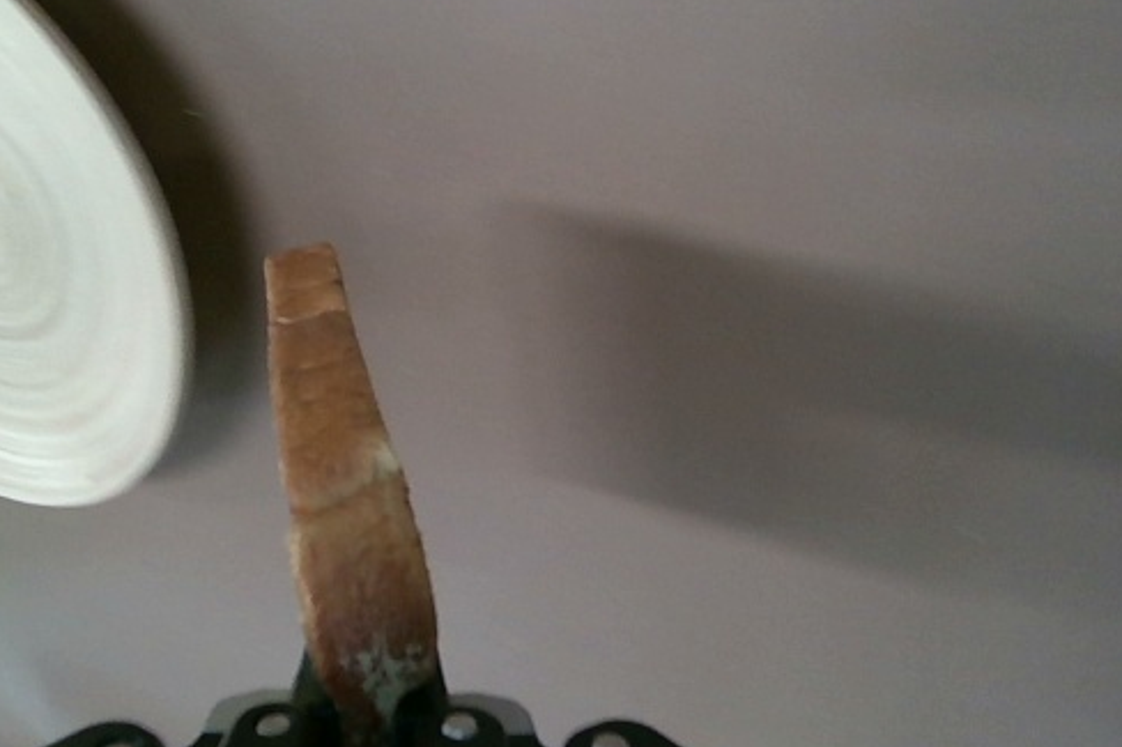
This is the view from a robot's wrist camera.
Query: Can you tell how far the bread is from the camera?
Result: 12.3 cm
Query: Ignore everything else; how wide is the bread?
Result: 1.7 cm
